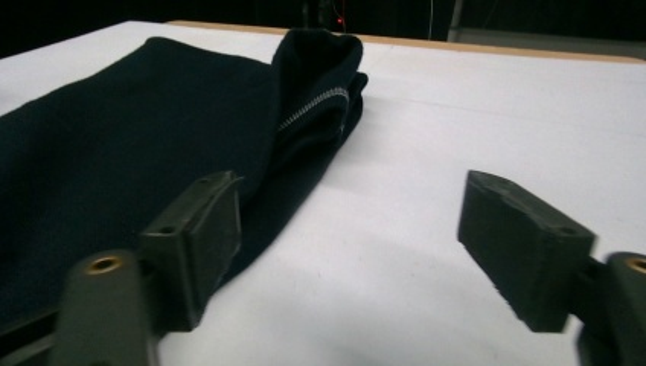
Input: Is it the case that the surface at (363, 346) is closer to the camera than the surface at (436, 273)?
Output: Yes.
Input: Is it the case that the surface at (276, 336) is closer to the camera than the surface at (404, 266)?
Output: Yes.
Input: Is it the case that the surface at (558, 202) is closer to the camera than the surface at (419, 19)?
Output: Yes.
